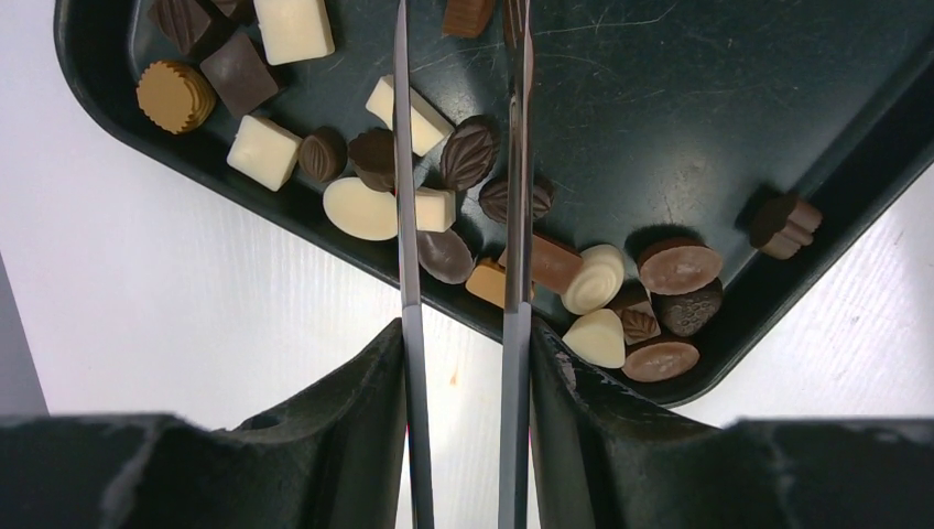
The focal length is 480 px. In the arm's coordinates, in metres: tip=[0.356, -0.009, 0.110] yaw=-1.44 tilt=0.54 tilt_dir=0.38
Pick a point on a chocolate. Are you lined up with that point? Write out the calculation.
Chocolate: at (471, 149)
Going straight down, the gripper lands at: (498, 235)
Offset right in the picture ~ -0.010 m
Offset up in the picture ~ 0.044 m
Picture right, in the arm's axes = (cos(yaw), sin(yaw)) = (cos(-1.44), sin(-1.44)) = (0.130, -0.991)
Picture up, in the arm's axes = (-sin(yaw), cos(yaw)) = (0.991, 0.130)
Move = offset right * picture right + offset up * picture up = -0.010 * (0.130, -0.991) + 0.044 * (0.991, 0.130) = (0.042, 0.016) m
Goal = tip + move = (0.356, -0.009) + (0.042, 0.016) = (0.398, 0.007) m
Length of the move = sqrt(0.042**2 + 0.016**2) = 0.045 m
Lined up (within 0.02 m)? 0.045 >= 0.02, so no
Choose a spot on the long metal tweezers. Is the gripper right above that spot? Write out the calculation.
Long metal tweezers: at (413, 335)
Going straight down, the gripper lands at: (498, 235)
Offset right in the picture ~ -0.012 m
Offset up in the picture ~ 0.006 m (measured parallel to the ground, though from here the point appears below the landing spot)
Picture right, in the arm's axes = (cos(yaw), sin(yaw)) = (cos(-1.44), sin(-1.44)) = (0.130, -0.991)
Picture up, in the arm's axes = (-sin(yaw), cos(yaw)) = (0.991, 0.130)
Move = offset right * picture right + offset up * picture up = -0.012 * (0.130, -0.991) + 0.006 * (0.991, 0.130) = (0.004, 0.013) m
Goal = tip + move = (0.356, -0.009) + (0.004, 0.013) = (0.360, 0.004) m
Length of the move = sqrt(0.004**2 + 0.013**2) = 0.014 m
Lined up (within 0.02 m)? 0.014 < 0.02, so yes
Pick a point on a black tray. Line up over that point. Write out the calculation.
Black tray: at (715, 104)
Going straight down, the gripper lands at: (498, 235)
Offset right in the picture ~ 0.093 m
Offset up in the picture ~ 0.062 m
Picture right, in the arm's axes = (cos(yaw), sin(yaw)) = (cos(-1.44), sin(-1.44)) = (0.130, -0.991)
Picture up, in the arm's axes = (-sin(yaw), cos(yaw)) = (0.991, 0.130)
Move = offset right * picture right + offset up * picture up = 0.093 * (0.130, -0.991) + 0.062 * (0.991, 0.130) = (0.074, -0.084) m
Goal = tip + move = (0.356, -0.009) + (0.074, -0.084) = (0.430, -0.093) m
Length of the move = sqrt(0.074**2 + (-0.084)**2) = 0.112 m
Lined up before moving (within 0.02 m)? 0.112 >= 0.02, so no
